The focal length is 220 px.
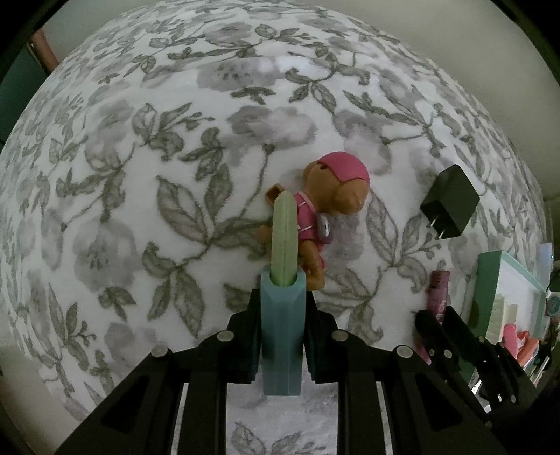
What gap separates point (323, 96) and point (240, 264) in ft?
0.497

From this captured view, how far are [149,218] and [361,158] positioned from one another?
0.156 meters

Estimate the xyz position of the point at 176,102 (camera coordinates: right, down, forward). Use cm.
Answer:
(-8.5, -11.5, 13.7)

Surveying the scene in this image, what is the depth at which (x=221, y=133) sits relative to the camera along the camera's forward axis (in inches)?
5.39

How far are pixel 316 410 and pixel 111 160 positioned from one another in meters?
0.246

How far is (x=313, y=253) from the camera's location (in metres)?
0.109

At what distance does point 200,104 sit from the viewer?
13.9cm

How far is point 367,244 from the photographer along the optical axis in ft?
0.444

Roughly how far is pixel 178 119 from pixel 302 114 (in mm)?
97

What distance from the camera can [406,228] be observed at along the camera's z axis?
14.0 cm

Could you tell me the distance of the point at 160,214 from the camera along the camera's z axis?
125 millimetres

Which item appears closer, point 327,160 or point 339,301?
point 327,160

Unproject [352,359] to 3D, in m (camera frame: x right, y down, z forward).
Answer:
(0.025, 0.041, 0.064)

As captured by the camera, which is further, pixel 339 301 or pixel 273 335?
pixel 339 301

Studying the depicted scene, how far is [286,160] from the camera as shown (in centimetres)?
13.8

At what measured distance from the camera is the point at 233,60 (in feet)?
0.470

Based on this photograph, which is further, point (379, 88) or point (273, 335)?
point (379, 88)

